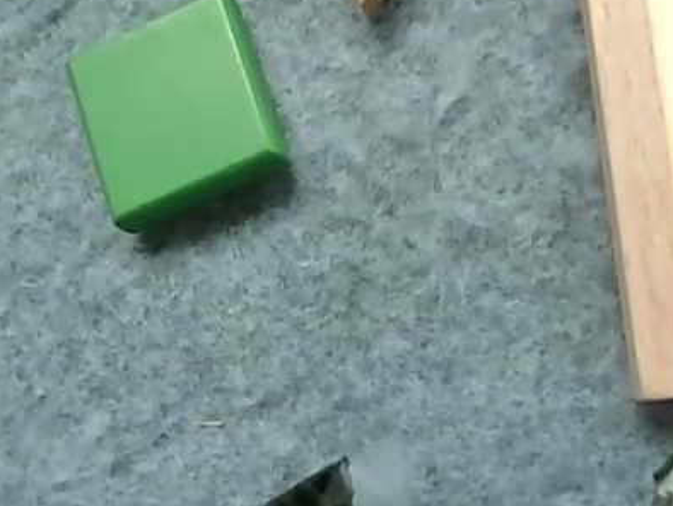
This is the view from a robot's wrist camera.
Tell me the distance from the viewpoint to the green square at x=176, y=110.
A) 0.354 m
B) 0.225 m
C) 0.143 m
C
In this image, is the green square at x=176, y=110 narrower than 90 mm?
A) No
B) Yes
B
